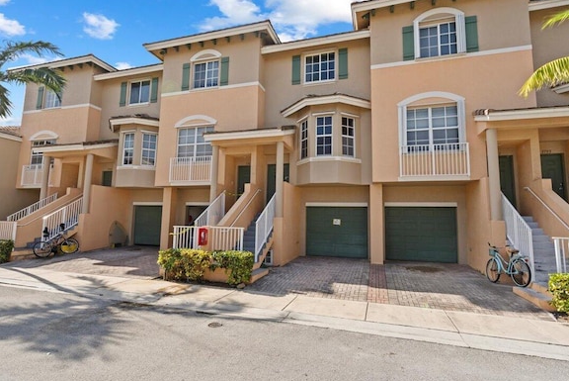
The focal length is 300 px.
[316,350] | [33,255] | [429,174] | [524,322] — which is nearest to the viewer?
[316,350]

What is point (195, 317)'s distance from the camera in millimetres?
6595

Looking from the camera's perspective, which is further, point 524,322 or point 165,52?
point 165,52

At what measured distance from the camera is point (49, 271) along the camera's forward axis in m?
10.9

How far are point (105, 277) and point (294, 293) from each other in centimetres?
643

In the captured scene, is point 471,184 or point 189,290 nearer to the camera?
point 189,290

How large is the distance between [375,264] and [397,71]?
7.94 metres

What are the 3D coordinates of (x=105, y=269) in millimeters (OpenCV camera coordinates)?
(-6689, 2941, 11268)

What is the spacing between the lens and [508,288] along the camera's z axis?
28.6 ft

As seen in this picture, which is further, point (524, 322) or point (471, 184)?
point (471, 184)

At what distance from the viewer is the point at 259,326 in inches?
240

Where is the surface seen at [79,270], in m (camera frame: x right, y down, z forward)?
(-7.50, 2.92, 11.05)

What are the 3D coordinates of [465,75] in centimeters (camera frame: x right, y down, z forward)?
(702, -445, 1164)

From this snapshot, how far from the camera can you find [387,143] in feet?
39.9

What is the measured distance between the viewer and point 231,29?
1458 cm

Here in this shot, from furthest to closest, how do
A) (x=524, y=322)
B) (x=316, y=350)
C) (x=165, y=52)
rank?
1. (x=165, y=52)
2. (x=524, y=322)
3. (x=316, y=350)

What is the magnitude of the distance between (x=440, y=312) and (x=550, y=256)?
4.65 m

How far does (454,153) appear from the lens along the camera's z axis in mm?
11276

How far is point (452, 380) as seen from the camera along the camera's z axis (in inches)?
164

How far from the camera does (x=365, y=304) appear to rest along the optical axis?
745cm

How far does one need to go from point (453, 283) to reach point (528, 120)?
5.79 metres

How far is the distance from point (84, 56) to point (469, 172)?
21.3 m

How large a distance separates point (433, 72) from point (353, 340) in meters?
11.0
